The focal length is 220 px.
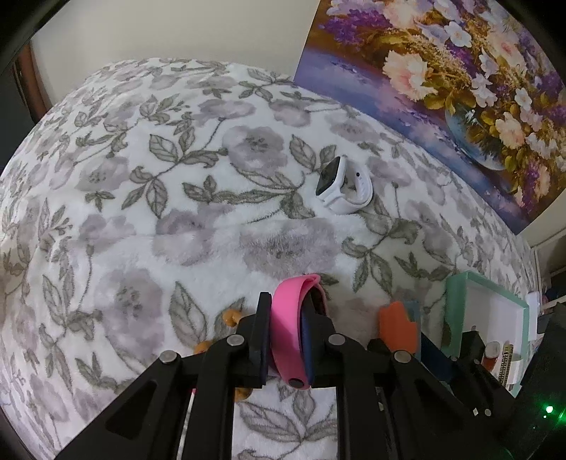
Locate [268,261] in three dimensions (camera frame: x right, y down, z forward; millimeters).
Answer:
(-10, 13, 162)

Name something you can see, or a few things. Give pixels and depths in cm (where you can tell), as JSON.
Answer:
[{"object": "white watch", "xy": [345, 188]}, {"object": "pink watch", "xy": [288, 329], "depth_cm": 9.1}, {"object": "blanket", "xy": [142, 212], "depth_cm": 15.5}]

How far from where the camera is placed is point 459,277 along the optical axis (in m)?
0.166

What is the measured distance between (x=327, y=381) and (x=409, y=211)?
21.1 centimetres

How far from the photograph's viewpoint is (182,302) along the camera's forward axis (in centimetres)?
13.9

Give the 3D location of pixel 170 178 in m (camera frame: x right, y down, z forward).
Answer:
(-0.101, -0.059, 0.172)

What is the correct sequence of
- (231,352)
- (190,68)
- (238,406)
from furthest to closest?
(190,68), (238,406), (231,352)

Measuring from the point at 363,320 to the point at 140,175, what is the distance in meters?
0.237

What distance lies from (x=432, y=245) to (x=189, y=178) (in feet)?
0.825

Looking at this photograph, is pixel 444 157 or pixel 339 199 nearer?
pixel 339 199

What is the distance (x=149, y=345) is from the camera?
0.399 ft

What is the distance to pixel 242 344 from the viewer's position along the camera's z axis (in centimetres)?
7.3

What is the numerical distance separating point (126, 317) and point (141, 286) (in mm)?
28

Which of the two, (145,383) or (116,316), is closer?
(145,383)

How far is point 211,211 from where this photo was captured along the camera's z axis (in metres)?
0.168

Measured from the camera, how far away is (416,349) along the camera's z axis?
0.131m

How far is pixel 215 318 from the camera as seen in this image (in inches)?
5.51

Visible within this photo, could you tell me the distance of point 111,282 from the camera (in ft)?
0.424
